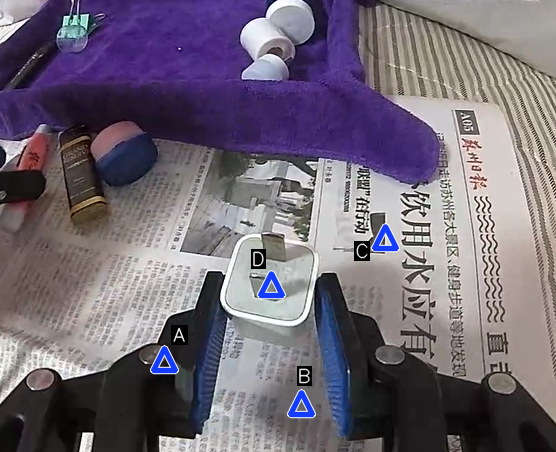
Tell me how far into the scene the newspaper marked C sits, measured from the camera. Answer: 17.3 centimetres
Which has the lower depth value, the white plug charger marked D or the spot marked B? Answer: the white plug charger marked D
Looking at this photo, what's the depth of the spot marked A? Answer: 8.0 centimetres
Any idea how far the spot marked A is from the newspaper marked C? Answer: 12.3 centimetres
